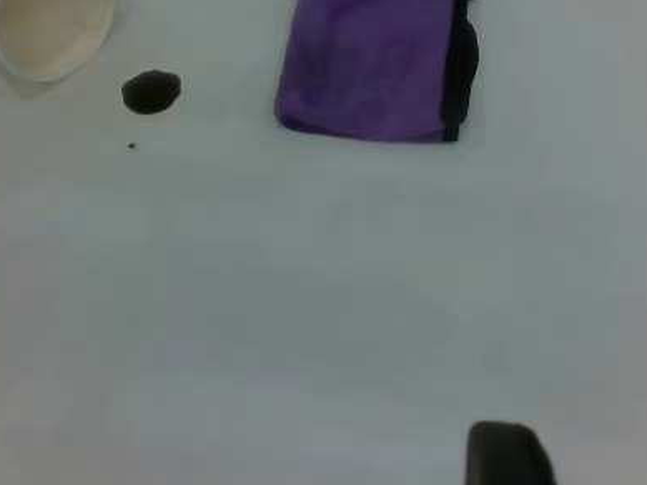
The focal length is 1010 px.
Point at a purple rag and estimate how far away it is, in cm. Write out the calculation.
Location: (383, 57)
Endpoints: (292, 28), (477, 56)
Apparent size = sqrt((477 - 292)**2 + (56 - 28)**2) = 187 px
Actual size ~ 11.2 cm
Depth = focal length * actual size / apparent size = 1010 * 11.2 / 187 = 60.5 cm
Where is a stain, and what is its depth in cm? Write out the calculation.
Location: (153, 90)
Endpoints: (122, 92), (180, 92)
Apparent size = 180 - 122 = 58 px
Actual size ~ 3.5 cm
Depth = focal length * actual size / apparent size = 1010 * 3.5 / 58 = 60.9 cm
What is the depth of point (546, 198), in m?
0.548
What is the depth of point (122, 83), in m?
0.614
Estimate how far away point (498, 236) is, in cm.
53.8
